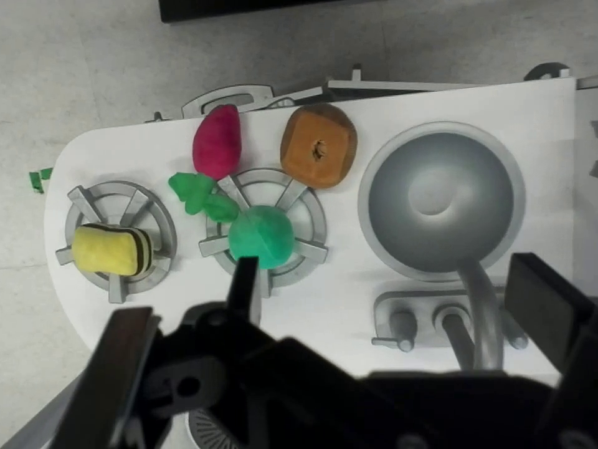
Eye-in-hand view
**From where this photo was taken, how far away is the brown plush fruit @ (319, 149)? No need to be exact.**
~43 cm

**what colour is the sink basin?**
the sink basin is grey.

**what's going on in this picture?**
a robot gripper is hovering over a white toy kitchen counter with a grey sink, two toy burners and a few soft toy items on it.

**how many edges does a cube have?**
a cube has 12 edges.

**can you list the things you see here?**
there's a sink with a faucet, two stove burners, a yellow and black toy, a dark pinkish-red toy, a brown toy, a green toy, and part of a black gripper.

